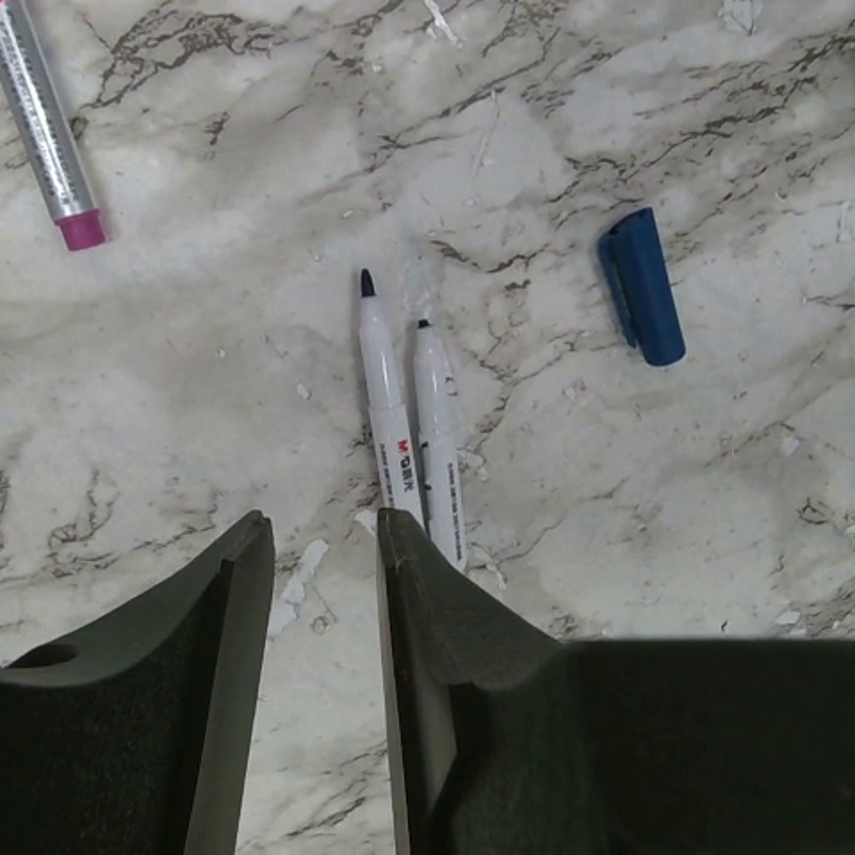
farther from camera: the magenta pen @ (8, 27) or the blue cap @ (629, 250)? blue cap
How long is the blue cap @ (629, 250) in actual size, in mm? 41
what is distance of the magenta cap @ (84, 232) to the camera
Report lengths in mm. 158
Length of the straight line joining the magenta cap @ (84, 232) and the magenta pen @ (8, 27), in mm? 42
